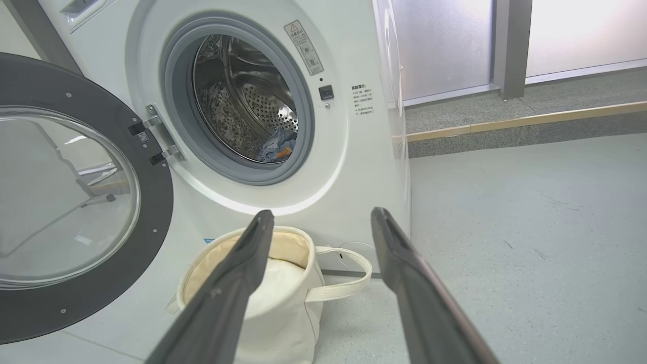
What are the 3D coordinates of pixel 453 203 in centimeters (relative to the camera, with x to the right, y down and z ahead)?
(44.0, 7.5, 83.1)

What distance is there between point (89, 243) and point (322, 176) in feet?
1.540

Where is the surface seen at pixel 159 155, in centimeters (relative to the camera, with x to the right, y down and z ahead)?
(-37.4, -5.9, 57.4)

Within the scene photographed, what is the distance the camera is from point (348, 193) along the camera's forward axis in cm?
51.7

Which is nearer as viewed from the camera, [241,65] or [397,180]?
[397,180]

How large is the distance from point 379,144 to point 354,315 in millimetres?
413

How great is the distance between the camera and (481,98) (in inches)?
46.95

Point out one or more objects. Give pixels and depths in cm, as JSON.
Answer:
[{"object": "basket", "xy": [283, 313], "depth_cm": 42.8}, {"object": "door", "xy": [151, 212], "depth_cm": 55.6}, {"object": "clothes", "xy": [277, 146], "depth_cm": 67.0}]

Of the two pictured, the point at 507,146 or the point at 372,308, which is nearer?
the point at 372,308

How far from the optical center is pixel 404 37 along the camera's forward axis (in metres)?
1.149

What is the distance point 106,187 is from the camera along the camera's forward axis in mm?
486

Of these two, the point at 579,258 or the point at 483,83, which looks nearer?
the point at 579,258

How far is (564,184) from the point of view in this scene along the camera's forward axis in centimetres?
75.8

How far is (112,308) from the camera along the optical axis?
2.775ft

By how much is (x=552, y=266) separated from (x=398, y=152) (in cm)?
46.8

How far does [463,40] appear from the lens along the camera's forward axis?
110.3cm

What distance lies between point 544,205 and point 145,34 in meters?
1.083

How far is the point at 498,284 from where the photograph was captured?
22.13 inches
